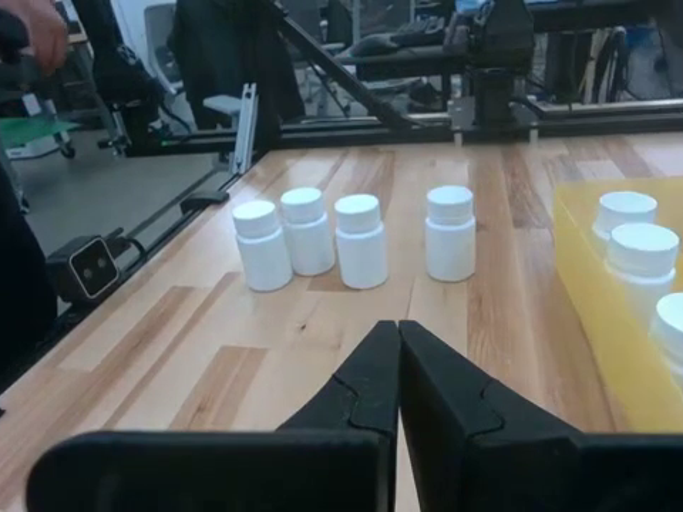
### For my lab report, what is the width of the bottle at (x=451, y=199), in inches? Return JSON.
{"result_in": 1.5}

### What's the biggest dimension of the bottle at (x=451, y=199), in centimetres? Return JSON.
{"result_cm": 7.7}

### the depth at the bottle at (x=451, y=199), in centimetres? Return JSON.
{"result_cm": 35.2}

